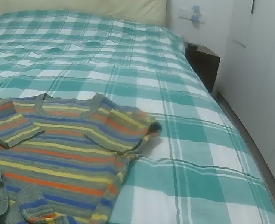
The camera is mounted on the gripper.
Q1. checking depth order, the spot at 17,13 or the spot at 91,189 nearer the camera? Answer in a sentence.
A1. Between the spot at 17,13 and the spot at 91,189, the one that comes first in depth is the spot at 91,189.

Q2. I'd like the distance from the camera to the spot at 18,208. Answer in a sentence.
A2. The z-distance from the camera to the spot at 18,208 is 27.1 cm.

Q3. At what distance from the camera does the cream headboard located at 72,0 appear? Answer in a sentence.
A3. The cream headboard located at 72,0 has a depth from the camera of 165.9 cm.

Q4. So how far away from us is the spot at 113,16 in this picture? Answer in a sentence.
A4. The spot at 113,16 lies at roughly 174.2 cm from the camera.

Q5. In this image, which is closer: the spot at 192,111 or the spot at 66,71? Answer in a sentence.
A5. For the spot at 192,111 versus the spot at 66,71, closer to the camera is the spot at 192,111.

